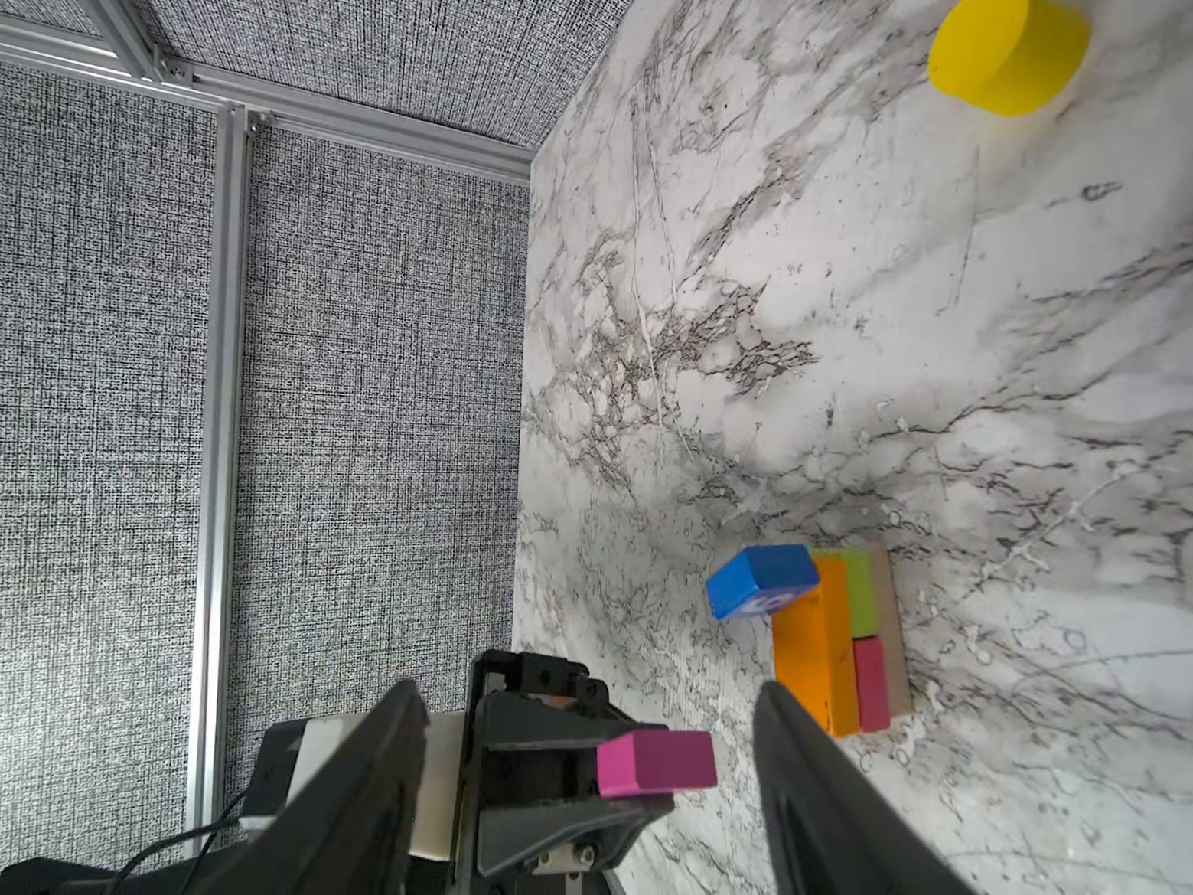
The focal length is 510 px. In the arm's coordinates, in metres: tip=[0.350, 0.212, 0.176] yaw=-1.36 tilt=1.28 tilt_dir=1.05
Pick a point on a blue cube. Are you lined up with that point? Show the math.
Blue cube: pixel (771, 574)
Going straight down, the gripper lands at: (1078, 643)
Error right in the image ≈ -0.054 m
Error up in the image ≈ 0.019 m
Image right, in the arm's axes = (cos(yaw), sin(yaw)) = (cos(-1.36), sin(-1.36)) = (0.209, -0.978)
Image up, in the arm's axes = (-sin(yaw), cos(yaw)) = (0.978, 0.209)
Move = error right × image right + error up × image up = -0.054 × (0.209, -0.978) + 0.019 × (0.978, 0.209) = (0.007, 0.057) m
Target = tip + move = (0.350, 0.212) + (0.007, 0.057) = (0.357, 0.269) m
Length of the move = √(0.007² + 0.057²) = 0.057 m
Lined up (within 0.02 m)? 0.057 ≥ 0.02, so no
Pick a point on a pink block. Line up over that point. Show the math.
Pink block: pixel (648, 762)
Going straight down, the gripper lands at: (1078, 643)
Error right in the image ≈ -0.066 m
Error up in the image ≈ -0.035 m
Image right, in the arm's axes = (cos(yaw), sin(yaw)) = (cos(-1.36), sin(-1.36)) = (0.209, -0.978)
Image up, in the arm's axes = (-sin(yaw), cos(yaw)) = (0.978, 0.209)
Move = error right × image right + error up × image up = -0.066 × (0.209, -0.978) + (-0.035) × (0.978, 0.209) = (-0.048, 0.057) m
Target = tip + move = (0.350, 0.212) + (-0.048, 0.057) = (0.302, 0.269) m
Length of the move = √((-0.048)² + 0.057²) = 0.075 m
Lined up to begin with (within 0.02 m)? 0.075 ≥ 0.02, so no
